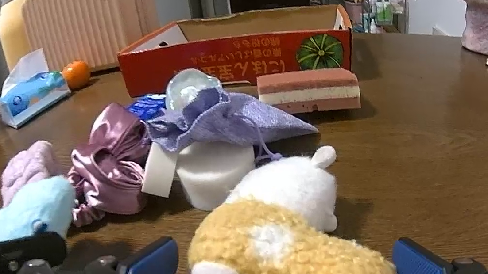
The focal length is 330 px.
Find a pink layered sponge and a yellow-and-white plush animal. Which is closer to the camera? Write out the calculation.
Pink layered sponge: at (308, 91), depth ≈ 30.7 cm
Yellow-and-white plush animal: at (286, 241), depth ≈ 13.3 cm
Depths: 13.3 < 30.7
Closer: yellow-and-white plush animal
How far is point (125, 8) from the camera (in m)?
0.53
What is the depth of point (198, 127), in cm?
20.3
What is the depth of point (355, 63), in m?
0.47
